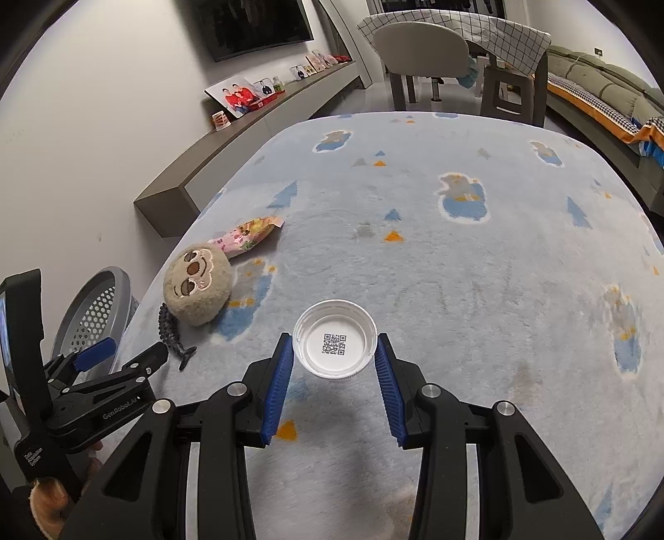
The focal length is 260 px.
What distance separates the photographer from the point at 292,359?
115 millimetres

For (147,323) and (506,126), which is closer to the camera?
(147,323)

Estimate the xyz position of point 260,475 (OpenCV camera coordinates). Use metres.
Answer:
(-0.046, 0.121, 0.123)

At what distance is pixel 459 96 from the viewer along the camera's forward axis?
6.139 ft

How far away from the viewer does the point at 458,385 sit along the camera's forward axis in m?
0.133

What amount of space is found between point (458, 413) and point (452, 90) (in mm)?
3289

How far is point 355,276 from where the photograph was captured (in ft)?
0.654

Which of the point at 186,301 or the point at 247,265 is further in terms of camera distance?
the point at 247,265

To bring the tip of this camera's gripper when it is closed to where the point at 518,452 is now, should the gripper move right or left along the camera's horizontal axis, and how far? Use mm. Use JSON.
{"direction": "right", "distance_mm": 55}

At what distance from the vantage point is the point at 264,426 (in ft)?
0.221

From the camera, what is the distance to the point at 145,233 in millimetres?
771

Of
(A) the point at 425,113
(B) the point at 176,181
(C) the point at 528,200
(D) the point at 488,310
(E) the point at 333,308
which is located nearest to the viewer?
(E) the point at 333,308

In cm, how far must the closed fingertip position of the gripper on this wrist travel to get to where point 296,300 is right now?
7.8

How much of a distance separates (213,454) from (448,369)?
13.7cm

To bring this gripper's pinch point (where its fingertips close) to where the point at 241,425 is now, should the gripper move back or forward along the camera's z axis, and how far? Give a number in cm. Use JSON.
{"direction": "back", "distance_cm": 6.4}

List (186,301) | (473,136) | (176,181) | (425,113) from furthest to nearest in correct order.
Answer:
(176,181) > (425,113) > (473,136) > (186,301)

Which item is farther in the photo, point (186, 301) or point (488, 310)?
point (186, 301)

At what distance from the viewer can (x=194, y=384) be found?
17.1 cm

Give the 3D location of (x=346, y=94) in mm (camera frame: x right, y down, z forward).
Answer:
(143, -2047, 2218)

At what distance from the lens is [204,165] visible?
0.669 meters

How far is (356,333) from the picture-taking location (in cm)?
12.5

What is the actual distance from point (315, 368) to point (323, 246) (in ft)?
0.437

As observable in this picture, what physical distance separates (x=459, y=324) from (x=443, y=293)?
0.027m

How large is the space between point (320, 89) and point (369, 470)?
1.878 m

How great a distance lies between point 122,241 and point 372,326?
97.3cm

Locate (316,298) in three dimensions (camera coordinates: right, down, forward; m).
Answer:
(-0.013, 0.011, 0.195)

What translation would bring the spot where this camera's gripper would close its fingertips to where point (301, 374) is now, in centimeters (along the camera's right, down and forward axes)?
(-2.2, 2.4, 3.2)
